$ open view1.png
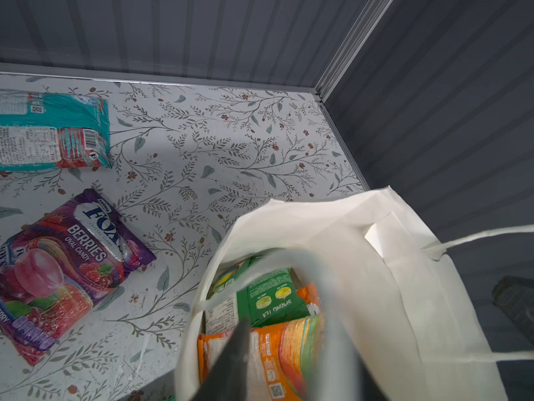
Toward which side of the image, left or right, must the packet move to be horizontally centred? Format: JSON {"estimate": "right"}
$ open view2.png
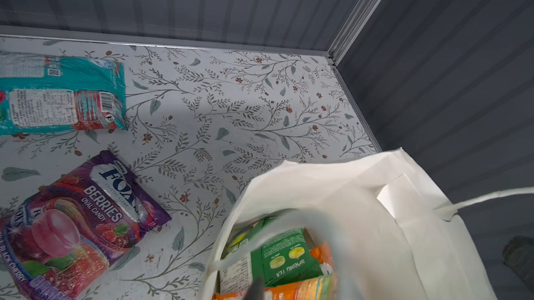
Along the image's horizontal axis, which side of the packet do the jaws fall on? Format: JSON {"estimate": "right"}
